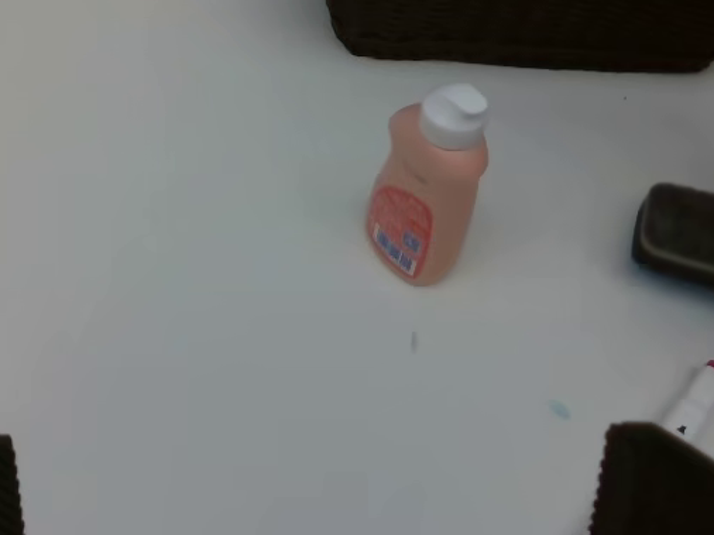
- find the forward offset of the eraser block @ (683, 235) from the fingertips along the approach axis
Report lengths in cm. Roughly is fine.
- 31 centimetres or so.
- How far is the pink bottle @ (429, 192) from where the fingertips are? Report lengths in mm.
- Estimated at 267 millimetres.
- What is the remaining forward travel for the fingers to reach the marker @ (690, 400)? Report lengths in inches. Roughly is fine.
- Something like 9 inches.
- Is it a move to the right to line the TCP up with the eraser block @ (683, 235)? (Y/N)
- Y
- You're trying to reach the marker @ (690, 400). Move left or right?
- My answer: right.
